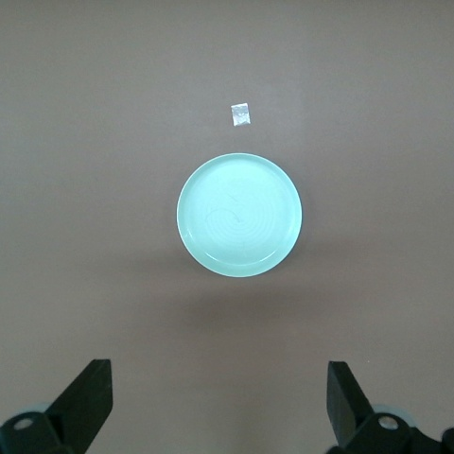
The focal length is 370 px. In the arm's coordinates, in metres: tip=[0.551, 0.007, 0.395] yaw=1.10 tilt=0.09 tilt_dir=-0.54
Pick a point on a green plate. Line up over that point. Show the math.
Green plate: pixel (239, 208)
Where the gripper would land: (239, 224)
Offset right in the picture ~ 0.001 m
Offset up in the picture ~ 0.024 m
Picture right, in the arm's axes = (cos(yaw), sin(yaw)) = (cos(1.10), sin(1.10)) = (0.454, 0.891)
Picture up, in the arm's axes = (-sin(yaw), cos(yaw)) = (-0.891, 0.454)
Move = offset right * picture right + offset up * picture up = 0.001 * (0.454, 0.891) + 0.024 * (-0.891, 0.454) = (-0.021, 0.012) m
Target = tip + move = (0.551, 0.007) + (-0.021, 0.012) = (0.530, 0.019) m
Length of the move = sqrt((-0.021)**2 + 0.012**2) = 0.024 m
Lined up before the move (within 0.02 m)? 0.024 >= 0.02, so no
